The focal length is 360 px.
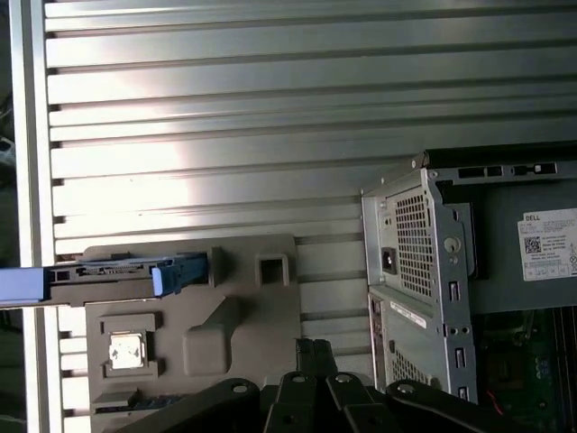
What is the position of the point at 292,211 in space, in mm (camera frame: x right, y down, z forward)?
(4, -10, 378)

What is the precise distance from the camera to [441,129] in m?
0.386

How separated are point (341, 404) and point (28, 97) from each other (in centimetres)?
44.2

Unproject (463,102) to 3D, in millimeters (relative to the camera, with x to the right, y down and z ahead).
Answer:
(193, -131, 388)

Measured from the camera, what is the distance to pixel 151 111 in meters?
0.379

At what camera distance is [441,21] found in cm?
39.2

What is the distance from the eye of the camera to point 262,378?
36.5 centimetres

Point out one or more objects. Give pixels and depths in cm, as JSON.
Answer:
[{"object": "grey holder", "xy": [271, 353], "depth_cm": 36.6}]

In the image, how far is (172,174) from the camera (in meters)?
0.377

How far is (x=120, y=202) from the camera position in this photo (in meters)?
0.374

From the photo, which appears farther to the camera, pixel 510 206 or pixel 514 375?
pixel 514 375

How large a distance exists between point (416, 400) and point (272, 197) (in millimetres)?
292

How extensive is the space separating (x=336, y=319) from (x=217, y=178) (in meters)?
0.195

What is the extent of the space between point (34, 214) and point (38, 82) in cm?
14.0

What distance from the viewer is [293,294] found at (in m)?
0.369

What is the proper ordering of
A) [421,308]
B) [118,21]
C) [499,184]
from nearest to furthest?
[499,184] < [421,308] < [118,21]

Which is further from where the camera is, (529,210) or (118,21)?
(118,21)

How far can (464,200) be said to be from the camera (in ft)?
0.688
